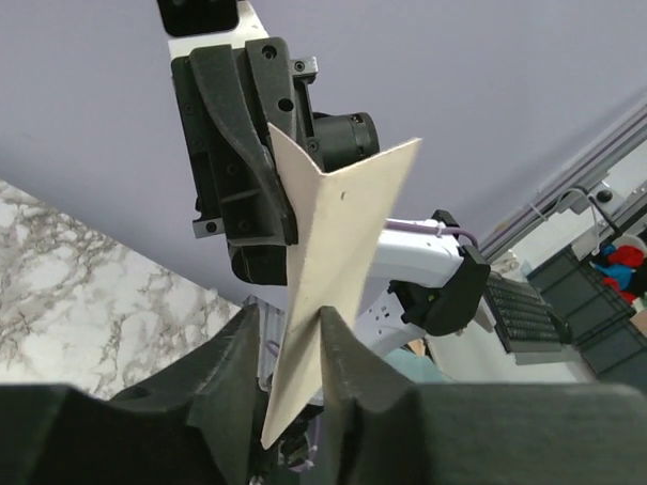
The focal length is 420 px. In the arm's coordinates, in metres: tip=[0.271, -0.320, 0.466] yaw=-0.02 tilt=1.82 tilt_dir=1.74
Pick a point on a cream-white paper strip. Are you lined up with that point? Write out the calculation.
Cream-white paper strip: pixel (324, 267)
Going straight down, the gripper lands at: (289, 314)
Error right in the picture ≈ 0.001 m
Error up in the picture ≈ 0.008 m
Picture right, in the arm's axes = (cos(yaw), sin(yaw)) = (cos(-0.02), sin(-0.02)) = (1.000, -0.020)
Picture up, in the arm's axes = (-sin(yaw), cos(yaw)) = (0.020, 1.000)
Move = error right × picture right + error up × picture up = 0.001 × (1.000, -0.020) + 0.008 × (0.020, 1.000) = (0.001, 0.008) m
Target = tip + move = (0.271, -0.320) + (0.001, 0.008) = (0.272, -0.312) m
Length of the move = √(0.001² + 0.008²) = 0.008 m
Lined up (within 0.02 m)? 0.008 < 0.02, so yes
